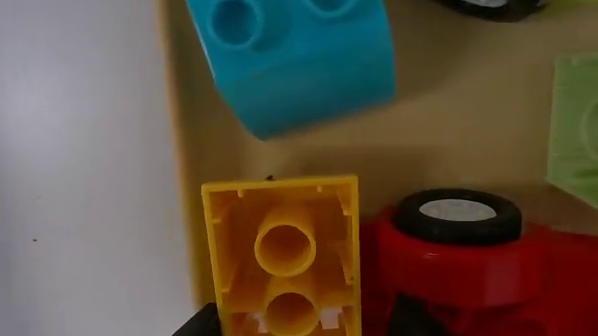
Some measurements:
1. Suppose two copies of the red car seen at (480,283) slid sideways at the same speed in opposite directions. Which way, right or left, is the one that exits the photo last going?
Left.
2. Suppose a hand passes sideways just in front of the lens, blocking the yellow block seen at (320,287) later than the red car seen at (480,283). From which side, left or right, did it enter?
Right.
